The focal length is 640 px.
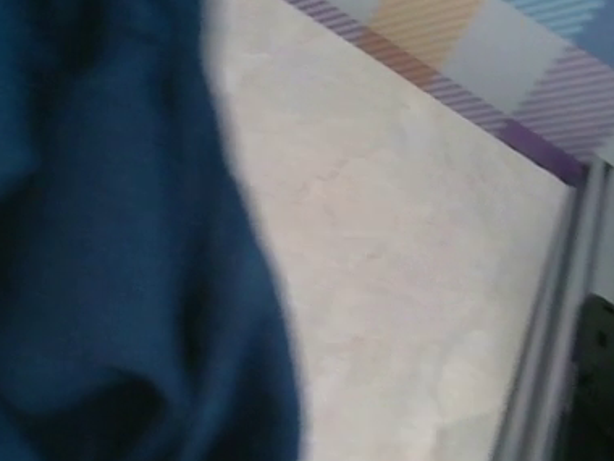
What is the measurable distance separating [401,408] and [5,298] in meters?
0.291

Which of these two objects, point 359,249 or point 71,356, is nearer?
point 71,356

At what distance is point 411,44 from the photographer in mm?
668

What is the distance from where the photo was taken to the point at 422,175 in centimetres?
51.6

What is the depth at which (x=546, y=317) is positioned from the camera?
462 mm

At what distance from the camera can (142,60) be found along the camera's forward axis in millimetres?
89

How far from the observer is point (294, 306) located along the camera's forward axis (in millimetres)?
375

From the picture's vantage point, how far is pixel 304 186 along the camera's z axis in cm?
45.0

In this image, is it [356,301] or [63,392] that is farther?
[356,301]

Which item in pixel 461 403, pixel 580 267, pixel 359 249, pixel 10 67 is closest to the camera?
pixel 10 67

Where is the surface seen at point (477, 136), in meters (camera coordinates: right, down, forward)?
(0.151, -0.083, 0.588)

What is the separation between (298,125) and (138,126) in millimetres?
408

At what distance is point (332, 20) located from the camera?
2.252 feet

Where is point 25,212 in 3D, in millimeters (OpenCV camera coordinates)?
(-43, -3, 95)

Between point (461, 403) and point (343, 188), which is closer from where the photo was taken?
point (461, 403)

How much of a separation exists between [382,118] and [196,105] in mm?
466

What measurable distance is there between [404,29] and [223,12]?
0.655 ft

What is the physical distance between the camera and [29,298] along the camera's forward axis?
0.098 metres

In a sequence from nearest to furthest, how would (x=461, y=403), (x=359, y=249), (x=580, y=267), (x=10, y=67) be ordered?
(x=10, y=67) < (x=461, y=403) < (x=359, y=249) < (x=580, y=267)

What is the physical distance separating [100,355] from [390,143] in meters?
0.449

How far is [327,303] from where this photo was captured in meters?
0.386

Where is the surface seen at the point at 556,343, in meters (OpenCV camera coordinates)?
(0.171, 0.079, 0.447)

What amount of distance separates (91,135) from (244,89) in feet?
1.367
